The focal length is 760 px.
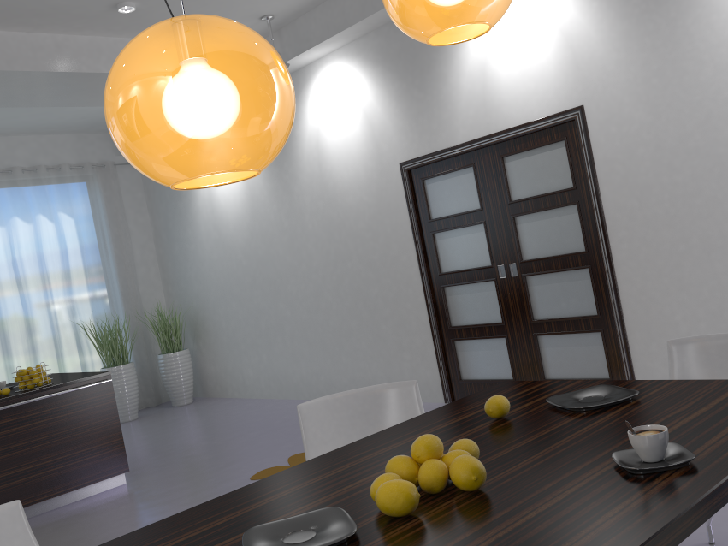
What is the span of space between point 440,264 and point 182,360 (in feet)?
13.3

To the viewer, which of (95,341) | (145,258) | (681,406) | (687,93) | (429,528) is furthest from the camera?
(145,258)

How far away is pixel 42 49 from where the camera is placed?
5.77 meters

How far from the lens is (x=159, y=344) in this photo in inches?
356

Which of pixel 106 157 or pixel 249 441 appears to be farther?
pixel 106 157

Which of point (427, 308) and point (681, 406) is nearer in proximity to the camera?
point (681, 406)

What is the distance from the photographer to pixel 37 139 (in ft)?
29.3

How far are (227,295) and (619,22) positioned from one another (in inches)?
210

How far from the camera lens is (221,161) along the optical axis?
52.6 inches

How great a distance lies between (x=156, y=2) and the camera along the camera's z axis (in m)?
5.63

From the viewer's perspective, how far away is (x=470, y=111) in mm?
5785

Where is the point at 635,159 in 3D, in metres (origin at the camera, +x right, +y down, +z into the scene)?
(1.74, -0.73, 4.89)

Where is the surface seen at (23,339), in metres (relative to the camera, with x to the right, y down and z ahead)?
(-3.84, 0.75, 8.48)

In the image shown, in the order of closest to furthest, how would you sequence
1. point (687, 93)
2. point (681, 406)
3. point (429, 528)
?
point (429, 528)
point (681, 406)
point (687, 93)

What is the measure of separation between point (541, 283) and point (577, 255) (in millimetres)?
385

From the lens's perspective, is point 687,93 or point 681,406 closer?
point 681,406

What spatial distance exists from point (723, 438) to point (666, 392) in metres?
0.51

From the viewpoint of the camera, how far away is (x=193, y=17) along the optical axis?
134 cm

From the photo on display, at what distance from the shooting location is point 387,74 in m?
6.34

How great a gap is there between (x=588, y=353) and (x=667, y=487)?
13.3ft

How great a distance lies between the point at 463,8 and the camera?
1.86m

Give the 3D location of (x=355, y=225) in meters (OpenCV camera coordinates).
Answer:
(-0.08, -0.43, 6.92)

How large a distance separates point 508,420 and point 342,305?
16.5 feet
